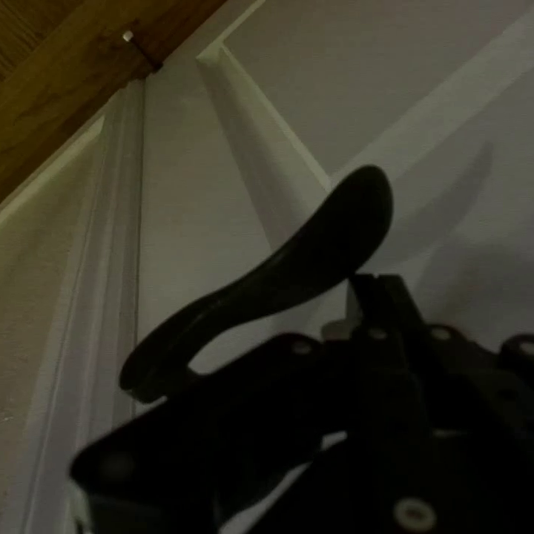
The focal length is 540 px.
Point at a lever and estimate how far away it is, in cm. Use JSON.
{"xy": [277, 277], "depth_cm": 15.9}
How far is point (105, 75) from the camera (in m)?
0.991
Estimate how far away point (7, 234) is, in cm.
84.4
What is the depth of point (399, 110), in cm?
31.1
